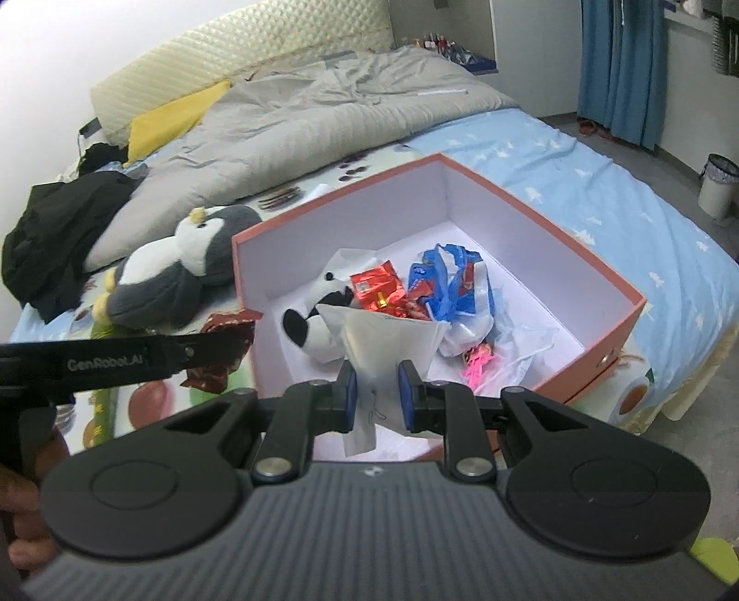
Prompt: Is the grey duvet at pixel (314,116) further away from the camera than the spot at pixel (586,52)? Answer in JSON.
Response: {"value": false}

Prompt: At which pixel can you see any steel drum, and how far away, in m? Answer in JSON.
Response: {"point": null, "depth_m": null}

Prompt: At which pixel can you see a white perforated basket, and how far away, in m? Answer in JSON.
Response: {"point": null, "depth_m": null}

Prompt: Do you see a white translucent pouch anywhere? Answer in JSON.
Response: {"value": true}

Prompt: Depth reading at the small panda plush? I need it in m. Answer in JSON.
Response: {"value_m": 0.359}

